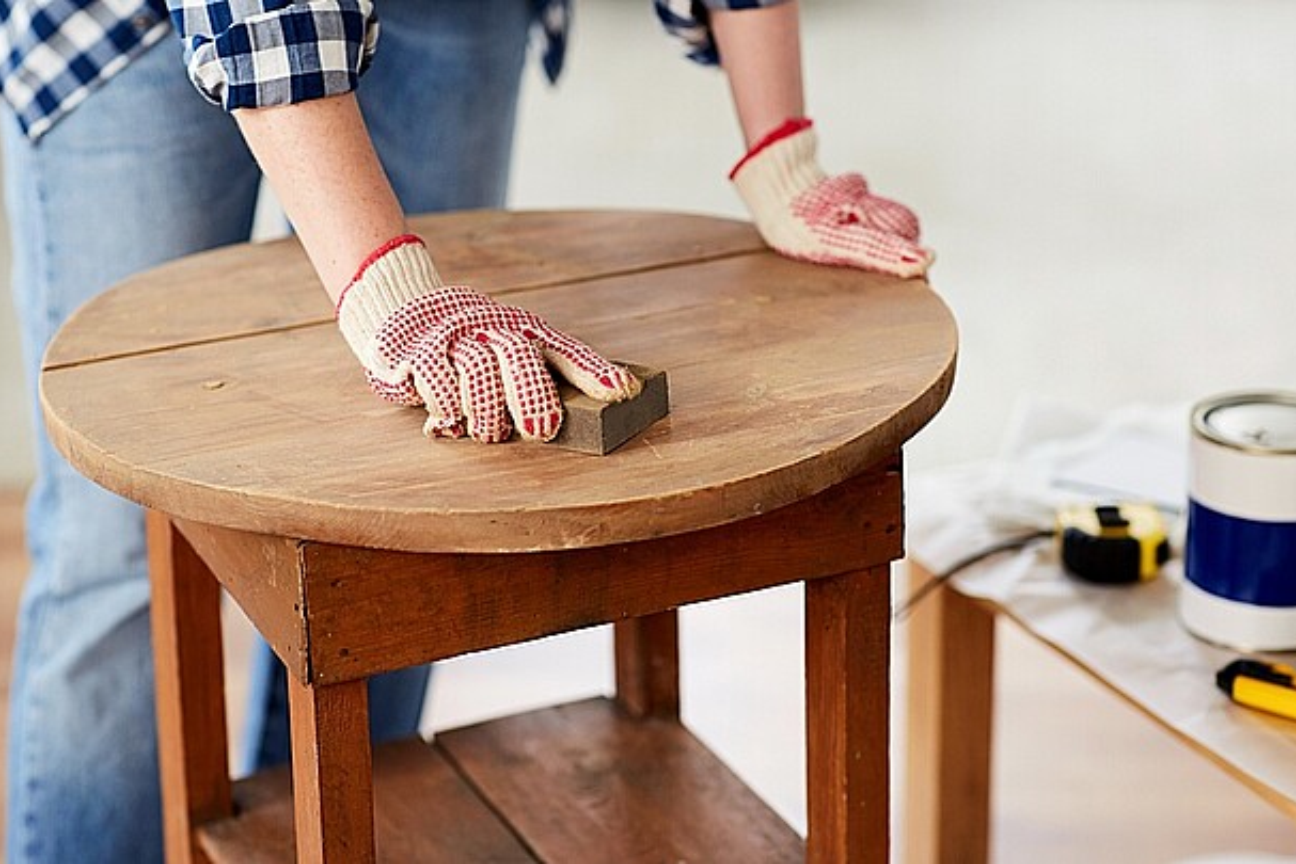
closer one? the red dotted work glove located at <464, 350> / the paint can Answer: the red dotted work glove
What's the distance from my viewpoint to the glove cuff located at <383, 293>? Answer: around 1.74m
